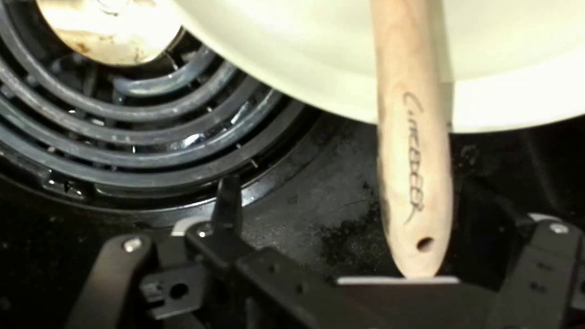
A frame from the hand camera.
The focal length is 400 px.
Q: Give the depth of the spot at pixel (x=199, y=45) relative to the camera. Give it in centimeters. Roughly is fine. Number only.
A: 18
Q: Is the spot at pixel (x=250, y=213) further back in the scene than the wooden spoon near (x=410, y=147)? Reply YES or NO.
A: YES
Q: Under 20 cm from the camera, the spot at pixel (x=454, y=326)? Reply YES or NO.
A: YES
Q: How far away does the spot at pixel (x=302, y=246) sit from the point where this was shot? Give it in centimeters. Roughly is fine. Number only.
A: 24
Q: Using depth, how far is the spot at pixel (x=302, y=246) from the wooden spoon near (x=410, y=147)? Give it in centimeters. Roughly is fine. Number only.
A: 13
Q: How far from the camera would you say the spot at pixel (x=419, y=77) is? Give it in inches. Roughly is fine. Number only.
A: 5
